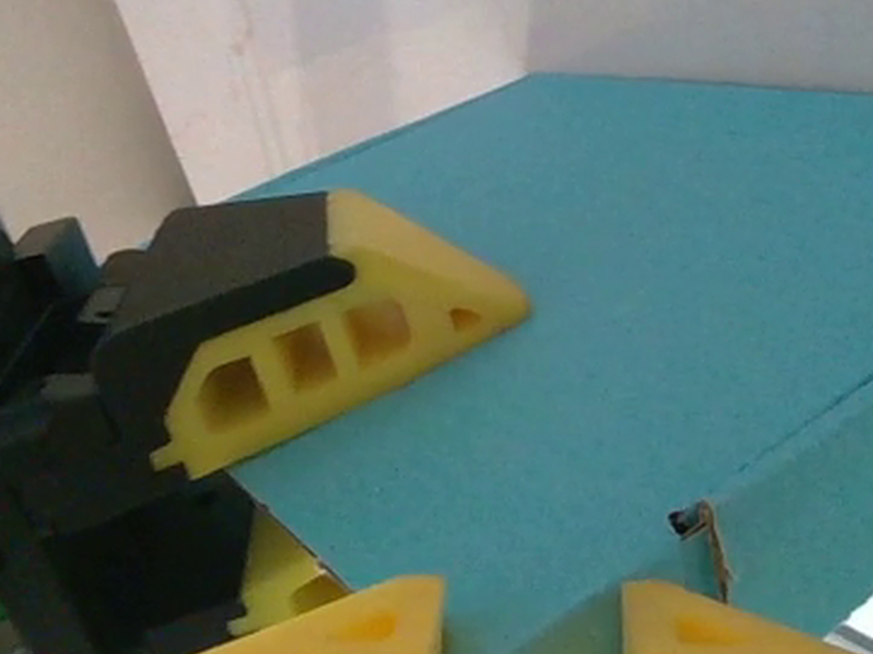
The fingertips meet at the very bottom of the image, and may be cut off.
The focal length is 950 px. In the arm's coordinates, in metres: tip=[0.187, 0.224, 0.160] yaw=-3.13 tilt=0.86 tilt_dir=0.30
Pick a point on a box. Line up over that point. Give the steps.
Box: at (772, 312)
Where the gripper would land: (661, 527)
Gap right in the picture ~ -0.016 m, after correcting for the viewing angle (in raw pixels, the point is right of the landing spot)
Gap up in the picture ~ -0.004 m
Picture right, in the arm's axes = (cos(yaw), sin(yaw)) = (cos(-3.13), sin(-3.13)) = (-1.000, -0.012)
Picture up, in the arm's axes = (-sin(yaw), cos(yaw)) = (0.012, -1.000)
Move = gap right * picture right + gap up * picture up = -0.016 * (-1.000, -0.012) + (-0.004) * (0.012, -1.000) = (0.016, 0.004) m
Goal = tip + move = (0.187, 0.224) + (0.016, 0.004) = (0.203, 0.228) m
Length of the move = sqrt(0.016**2 + 0.004**2) = 0.016 m
Lined up to begin with (within 0.02 m)? 0.016 < 0.02, so yes
